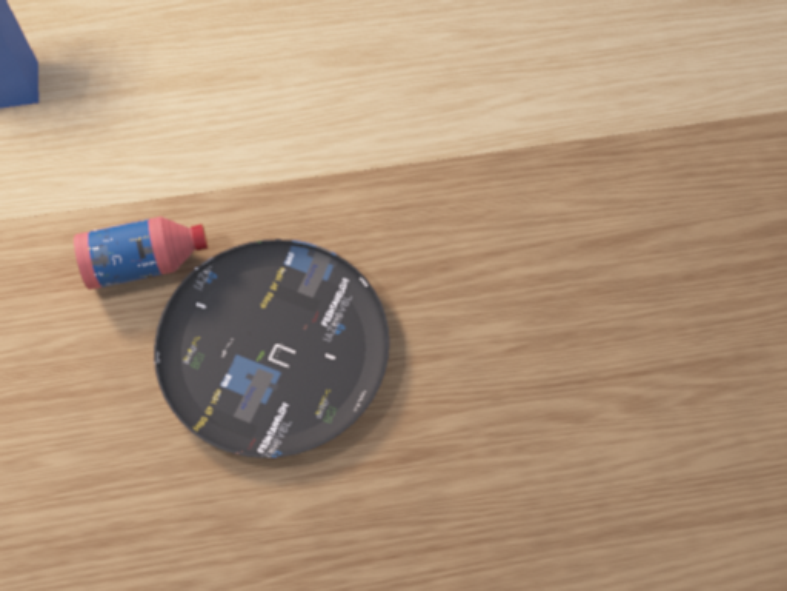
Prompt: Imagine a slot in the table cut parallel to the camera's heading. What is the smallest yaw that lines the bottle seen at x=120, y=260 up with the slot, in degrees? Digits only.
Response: 76

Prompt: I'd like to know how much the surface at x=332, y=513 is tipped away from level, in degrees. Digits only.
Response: 0

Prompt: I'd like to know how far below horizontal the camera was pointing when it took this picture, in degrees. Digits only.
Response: 65

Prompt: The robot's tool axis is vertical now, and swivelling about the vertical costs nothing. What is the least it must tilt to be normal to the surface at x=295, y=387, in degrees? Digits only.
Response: 0

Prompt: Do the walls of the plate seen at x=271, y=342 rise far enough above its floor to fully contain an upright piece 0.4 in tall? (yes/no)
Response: Yes.

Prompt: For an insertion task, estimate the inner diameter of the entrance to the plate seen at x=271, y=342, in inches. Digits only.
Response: 10.1

